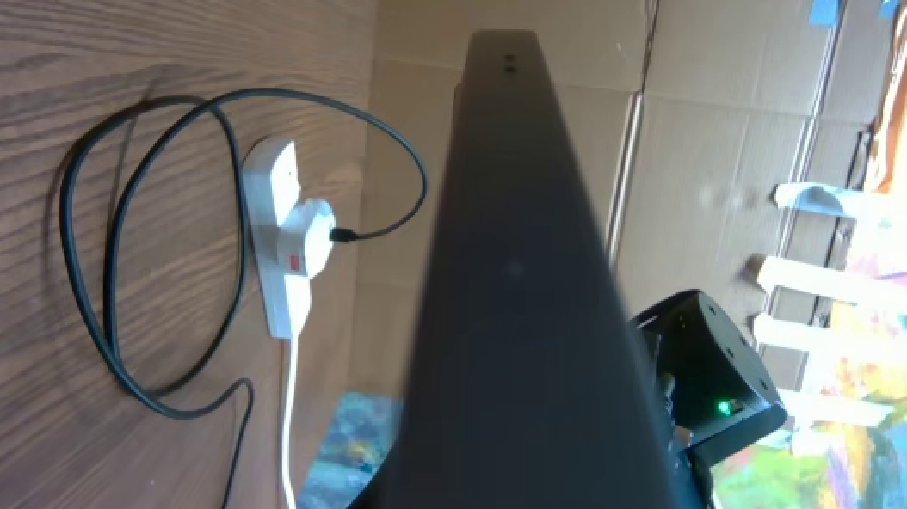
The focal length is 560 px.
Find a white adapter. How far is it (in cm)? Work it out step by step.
Position in the image: (291, 222)
Endpoints: (254, 243), (330, 229)
Apparent size = sqrt((330 - 254)**2 + (243 - 229)**2) = 77 px
Actual size ~ 6.3 cm
Depth = focal length * actual size / apparent size = 560 * 6.3 / 77 = 45.8 cm
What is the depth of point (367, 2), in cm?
80.1
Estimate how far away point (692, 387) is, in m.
0.239
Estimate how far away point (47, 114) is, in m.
0.231
